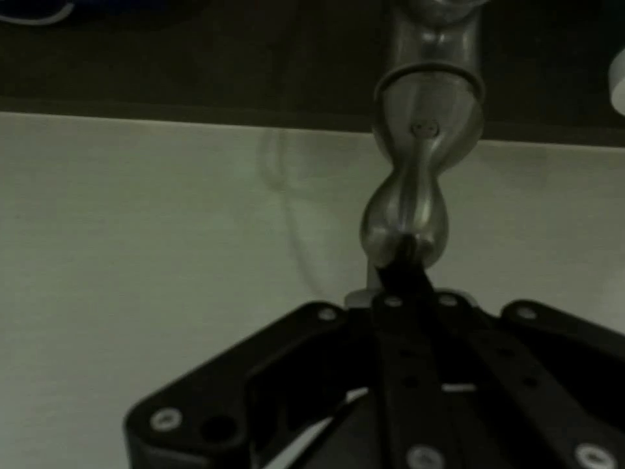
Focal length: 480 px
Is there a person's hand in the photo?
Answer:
No, there is no person's hand in view.
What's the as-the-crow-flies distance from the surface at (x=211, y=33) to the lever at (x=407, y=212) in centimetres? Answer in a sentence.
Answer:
A string stretched from the surface at (x=211, y=33) to the lever at (x=407, y=212) would measure 25.1 centimetres.
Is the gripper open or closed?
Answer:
The gripper looks closed, with its fingers together.
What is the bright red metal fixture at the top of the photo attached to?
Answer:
The fixture is silver-grey, not bright red.
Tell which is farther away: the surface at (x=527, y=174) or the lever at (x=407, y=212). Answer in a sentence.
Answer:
Comparing the lever at (x=407, y=212) and the surface at (x=527, y=174), the more distant object is the surface at (x=527, y=174).
